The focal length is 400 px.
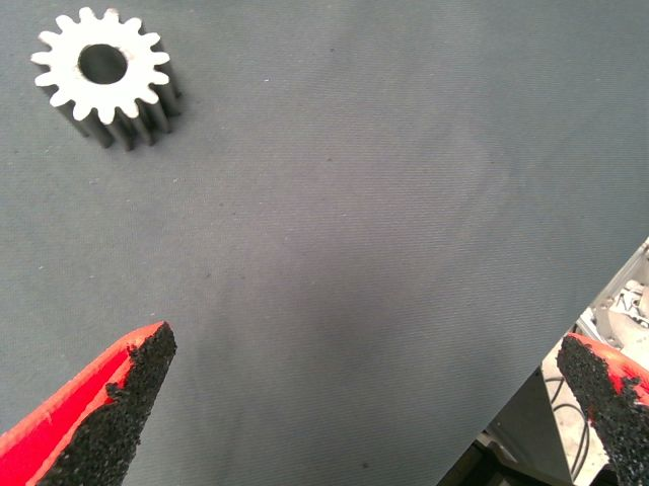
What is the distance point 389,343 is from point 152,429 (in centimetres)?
9.4

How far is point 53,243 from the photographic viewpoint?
13.9 centimetres

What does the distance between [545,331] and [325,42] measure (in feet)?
0.54

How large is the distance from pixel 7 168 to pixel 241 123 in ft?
0.28

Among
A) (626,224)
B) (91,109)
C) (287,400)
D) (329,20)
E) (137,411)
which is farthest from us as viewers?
(626,224)

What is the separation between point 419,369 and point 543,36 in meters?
0.18

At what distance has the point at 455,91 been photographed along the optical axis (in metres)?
0.19

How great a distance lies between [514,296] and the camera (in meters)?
0.18

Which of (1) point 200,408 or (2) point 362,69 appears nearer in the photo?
(1) point 200,408

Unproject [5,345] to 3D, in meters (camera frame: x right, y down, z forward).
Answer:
(-0.110, 0.033, 0.132)

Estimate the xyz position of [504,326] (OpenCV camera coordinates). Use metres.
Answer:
(0.077, 0.035, 0.175)

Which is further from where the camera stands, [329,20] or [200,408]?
[329,20]

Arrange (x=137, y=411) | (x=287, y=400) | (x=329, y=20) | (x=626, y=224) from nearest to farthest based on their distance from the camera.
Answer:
(x=137, y=411) → (x=287, y=400) → (x=329, y=20) → (x=626, y=224)

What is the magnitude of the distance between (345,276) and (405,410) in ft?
0.20

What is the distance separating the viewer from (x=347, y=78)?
0.17 meters

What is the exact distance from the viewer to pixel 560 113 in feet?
0.65

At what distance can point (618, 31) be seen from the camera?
21.4 centimetres

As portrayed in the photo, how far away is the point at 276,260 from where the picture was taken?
15.6cm

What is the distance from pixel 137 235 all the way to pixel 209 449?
3.25 inches

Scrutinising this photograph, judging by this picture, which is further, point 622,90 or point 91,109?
point 622,90

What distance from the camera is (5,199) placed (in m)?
0.14

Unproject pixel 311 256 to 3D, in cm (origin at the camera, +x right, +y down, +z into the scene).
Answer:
(-0.8, 0.4, 16.0)

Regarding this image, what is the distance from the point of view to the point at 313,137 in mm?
167
